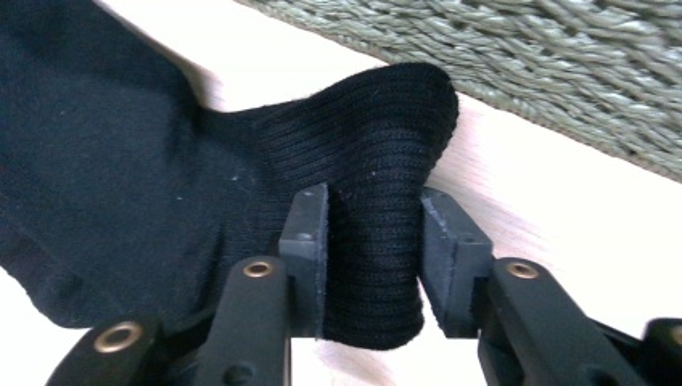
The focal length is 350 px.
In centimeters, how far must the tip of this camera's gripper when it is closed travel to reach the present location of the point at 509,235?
5.8

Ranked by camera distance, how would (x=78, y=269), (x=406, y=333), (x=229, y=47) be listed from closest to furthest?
(x=406, y=333) → (x=78, y=269) → (x=229, y=47)

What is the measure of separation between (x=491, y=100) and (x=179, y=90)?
12.3 cm

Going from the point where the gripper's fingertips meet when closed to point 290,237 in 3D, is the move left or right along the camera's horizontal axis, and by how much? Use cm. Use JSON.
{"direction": "left", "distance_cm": 1.9}

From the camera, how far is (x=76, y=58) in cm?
13.8

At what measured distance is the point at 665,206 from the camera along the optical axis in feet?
0.427

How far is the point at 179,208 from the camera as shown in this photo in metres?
0.121

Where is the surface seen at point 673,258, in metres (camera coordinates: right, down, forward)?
(0.123, 0.024, 0.128)

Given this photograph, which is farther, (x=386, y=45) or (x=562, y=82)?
(x=386, y=45)

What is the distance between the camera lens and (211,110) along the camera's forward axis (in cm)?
14.0

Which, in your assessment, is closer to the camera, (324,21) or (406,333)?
(406,333)

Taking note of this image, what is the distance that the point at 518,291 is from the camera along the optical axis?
63 millimetres

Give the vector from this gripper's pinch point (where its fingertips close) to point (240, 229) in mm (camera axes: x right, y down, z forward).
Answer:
(-43, 4, 7)

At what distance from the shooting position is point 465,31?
0.103 m

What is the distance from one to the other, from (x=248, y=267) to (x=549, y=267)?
4.48 inches

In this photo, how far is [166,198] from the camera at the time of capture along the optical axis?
0.398 ft

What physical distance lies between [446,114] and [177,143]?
0.092m

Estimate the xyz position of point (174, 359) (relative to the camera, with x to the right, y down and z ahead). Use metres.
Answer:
(-0.029, 0.029, 0.060)

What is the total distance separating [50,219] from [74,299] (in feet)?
0.097

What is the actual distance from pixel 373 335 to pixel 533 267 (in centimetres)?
4.1

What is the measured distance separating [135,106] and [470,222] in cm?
12.2

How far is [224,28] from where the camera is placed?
144 mm

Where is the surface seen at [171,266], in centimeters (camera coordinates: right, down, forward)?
(-5.7, 2.4, 11.7)

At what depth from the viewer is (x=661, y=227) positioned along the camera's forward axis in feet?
0.425

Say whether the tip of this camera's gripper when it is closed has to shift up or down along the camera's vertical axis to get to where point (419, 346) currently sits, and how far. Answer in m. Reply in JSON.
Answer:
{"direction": "down", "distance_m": 0.048}

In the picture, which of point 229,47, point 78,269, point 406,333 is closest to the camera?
point 406,333

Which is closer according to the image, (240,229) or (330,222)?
(330,222)
